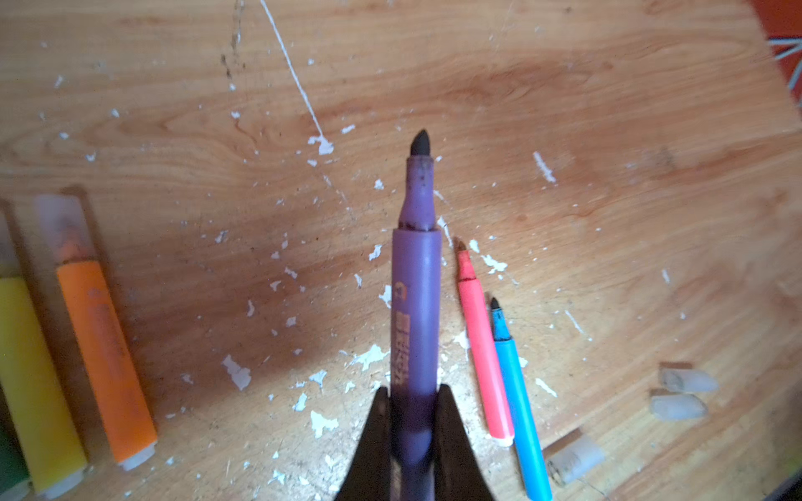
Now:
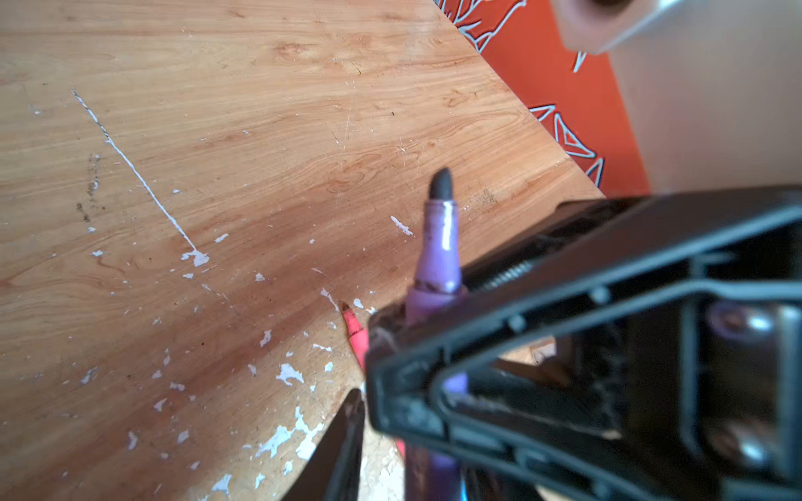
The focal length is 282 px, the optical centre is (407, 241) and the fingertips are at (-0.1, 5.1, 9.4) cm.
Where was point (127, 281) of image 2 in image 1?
[258, 152]
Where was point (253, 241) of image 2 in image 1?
[379, 141]
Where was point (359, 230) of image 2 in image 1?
[493, 159]
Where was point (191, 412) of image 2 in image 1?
[299, 301]
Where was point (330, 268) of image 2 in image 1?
[452, 196]
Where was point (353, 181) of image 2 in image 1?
[499, 95]
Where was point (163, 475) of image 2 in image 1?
[271, 349]
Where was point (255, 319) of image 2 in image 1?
[369, 229]
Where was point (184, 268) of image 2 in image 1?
[309, 153]
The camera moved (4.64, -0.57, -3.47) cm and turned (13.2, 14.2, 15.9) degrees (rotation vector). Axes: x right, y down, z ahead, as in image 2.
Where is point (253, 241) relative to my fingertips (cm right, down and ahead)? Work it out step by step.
In image 1: (379, 141)
Lens distortion: small
Without the rotation = (379, 141) rotated by (-13.2, -14.2, -15.9) degrees = (291, 226)
Disparity in x = 291 - 253 = 38 px
Pixels from centre = 291 - 407 = -116 px
Depth = (focal length * move right - pixels from centre * move ahead) / disparity = (282 * 4.64 - (-116) * (-3.47)) / 38 = (1308.48 - 402.52) / 38 = 905.96 / 38 = 23.8 cm
Right of the camera = (x - centre x) * depth / focal length = (253 - 407) * 23.8 / 282 = -13.0 cm
Down from the camera = (y - centre y) * depth / focal length = (241 - 241) * 23.8 / 282 = 0.0 cm
Offset = (right, down, depth) - fingertips = (-13.0, 0.0, 23.8) - (-0.1, 5.1, 9.4) = (-12.9, -5.1, 14.4) cm
Between the fingers? no
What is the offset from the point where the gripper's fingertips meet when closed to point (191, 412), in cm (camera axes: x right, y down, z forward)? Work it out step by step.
In image 1: (299, 301)
Lens distortion: small
Without the rotation = (299, 301) rotated by (-13.2, -14.2, -15.9) degrees = (230, 434)
Disparity in x = 230 - 191 = 39 px
Pixels from centre = 230 - 407 = -177 px
Depth = (focal length * move right - pixels from centre * move ahead) / disparity = (282 * 4.64 - (-177) * (-3.47)) / 39 = (1308.48 - 614.19) / 39 = 694.29 / 39 = 17.8 cm
Right of the camera ~ -13.7 cm
Down from the camera ~ 10.2 cm
Offset = (right, down, depth) - fingertips = (-13.7, 10.2, 17.8) - (-0.1, 5.1, 9.4) = (-13.6, 5.1, 8.4) cm
Between the fingers? no
